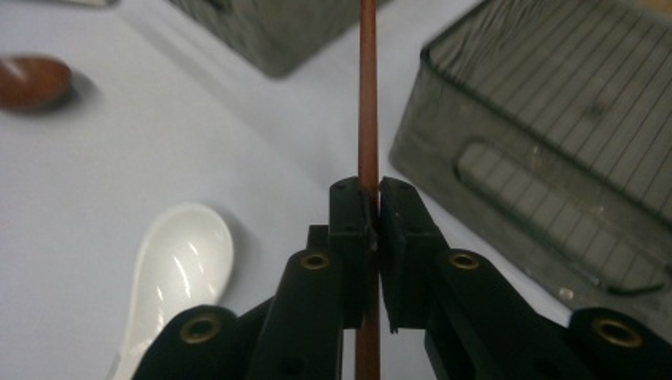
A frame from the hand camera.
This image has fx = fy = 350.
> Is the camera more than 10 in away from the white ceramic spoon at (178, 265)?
no
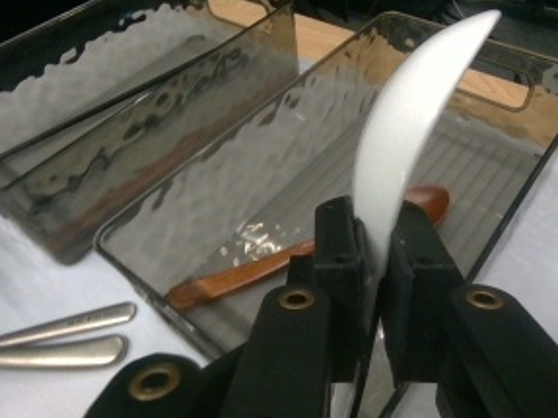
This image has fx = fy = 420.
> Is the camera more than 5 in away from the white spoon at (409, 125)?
no
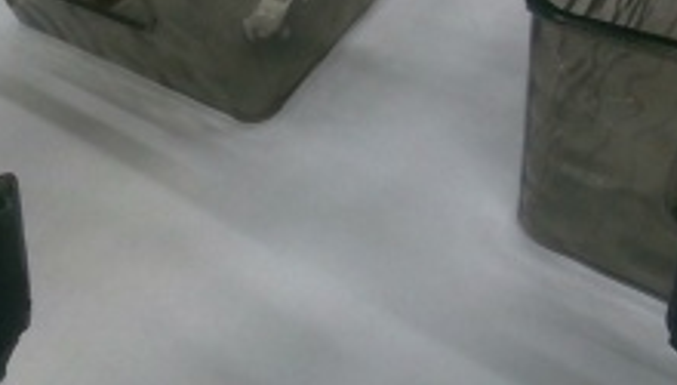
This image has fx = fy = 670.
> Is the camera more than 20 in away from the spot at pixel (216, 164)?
no
